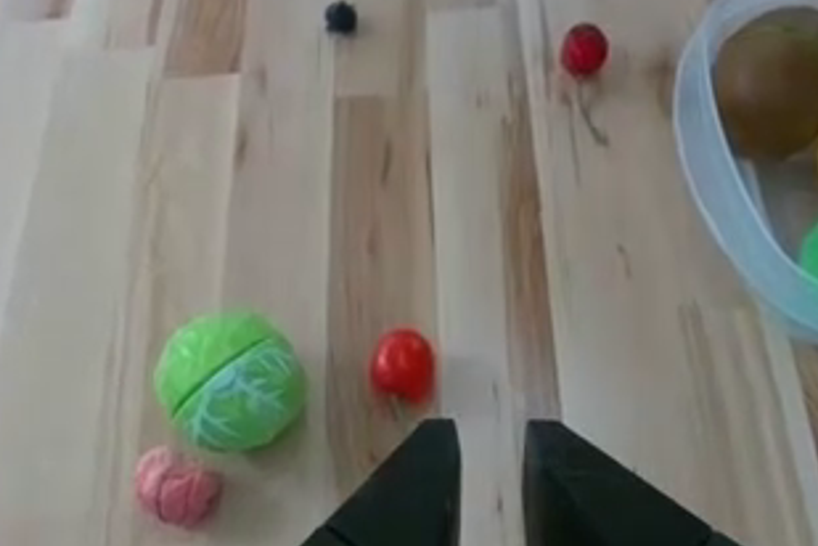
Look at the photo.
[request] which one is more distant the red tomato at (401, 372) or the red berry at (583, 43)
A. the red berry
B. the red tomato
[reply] A
